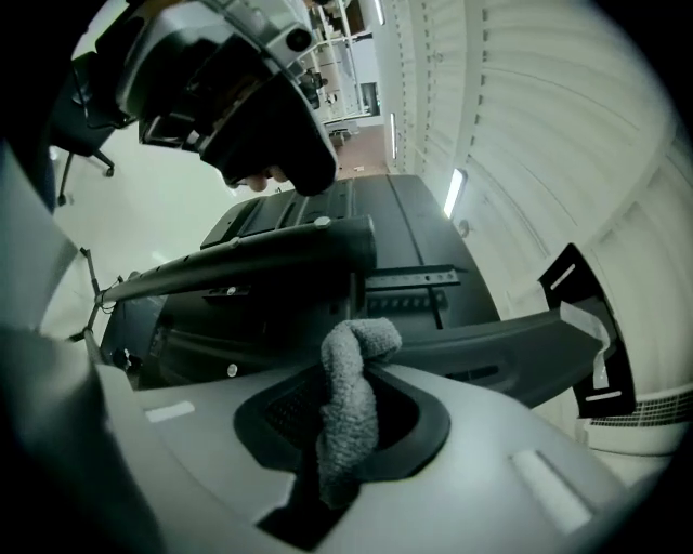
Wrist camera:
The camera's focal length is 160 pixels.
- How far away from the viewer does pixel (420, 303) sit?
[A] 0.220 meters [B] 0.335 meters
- A
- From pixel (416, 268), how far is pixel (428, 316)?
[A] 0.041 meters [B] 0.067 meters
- B
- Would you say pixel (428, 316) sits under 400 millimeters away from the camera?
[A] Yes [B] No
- A
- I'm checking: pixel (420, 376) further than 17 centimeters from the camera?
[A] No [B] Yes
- A
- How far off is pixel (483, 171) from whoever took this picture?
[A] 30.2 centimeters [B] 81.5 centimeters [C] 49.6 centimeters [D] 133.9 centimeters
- D
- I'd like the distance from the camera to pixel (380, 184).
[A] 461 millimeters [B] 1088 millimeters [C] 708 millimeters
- A
